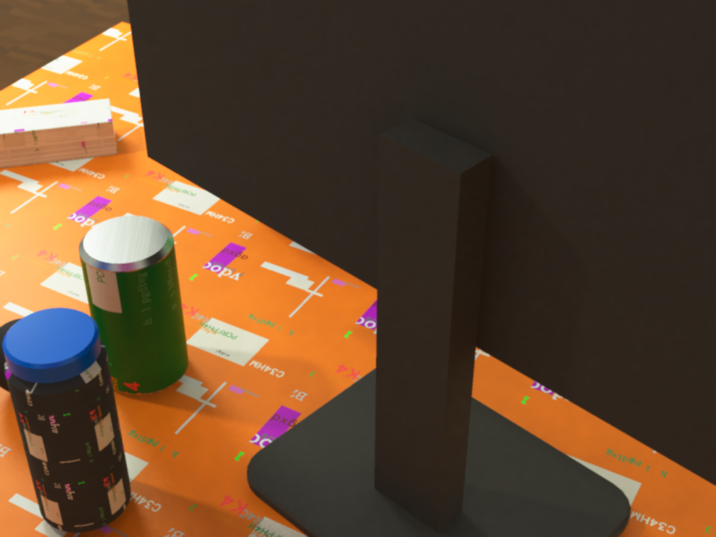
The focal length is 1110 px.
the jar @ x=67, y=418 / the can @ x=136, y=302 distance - 13.2cm.
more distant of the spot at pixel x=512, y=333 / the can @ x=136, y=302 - The can @ x=136, y=302.
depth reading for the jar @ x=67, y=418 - 65.7cm.
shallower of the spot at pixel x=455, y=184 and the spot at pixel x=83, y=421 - The spot at pixel x=455, y=184.
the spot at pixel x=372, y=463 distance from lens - 75.8cm.
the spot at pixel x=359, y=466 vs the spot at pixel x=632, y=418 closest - The spot at pixel x=632, y=418.
